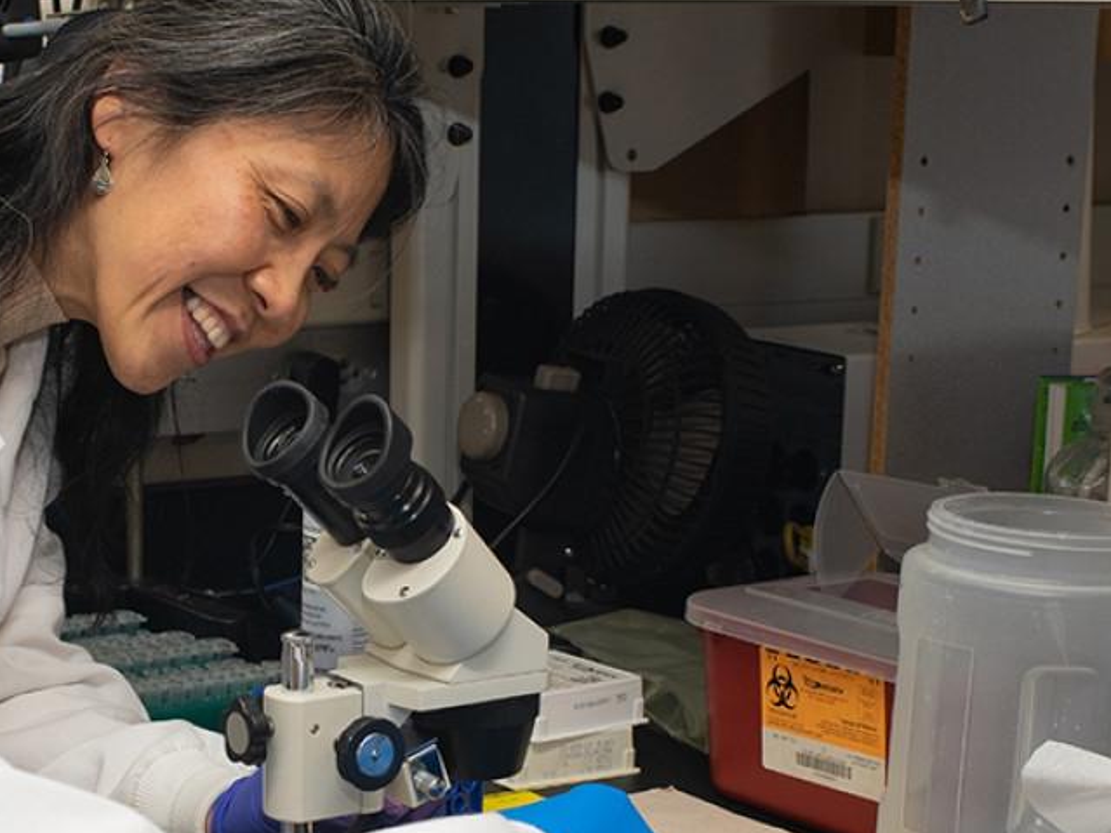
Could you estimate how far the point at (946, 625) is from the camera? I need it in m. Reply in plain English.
I'd say 2.04 m.
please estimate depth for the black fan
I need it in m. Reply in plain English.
It's roughly 2.51 m from the lens.
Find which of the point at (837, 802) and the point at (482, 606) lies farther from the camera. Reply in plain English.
The point at (837, 802), by depth.
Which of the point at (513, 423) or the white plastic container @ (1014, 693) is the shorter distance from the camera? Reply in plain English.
The white plastic container @ (1014, 693) is nearer the lens.
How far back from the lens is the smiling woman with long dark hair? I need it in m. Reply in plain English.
The camera is 2.31 m from the smiling woman with long dark hair.
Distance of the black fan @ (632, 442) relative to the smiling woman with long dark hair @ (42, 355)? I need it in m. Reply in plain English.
I'd say 0.49 m.
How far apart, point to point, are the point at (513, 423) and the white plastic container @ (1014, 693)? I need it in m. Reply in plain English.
Around 0.58 m.
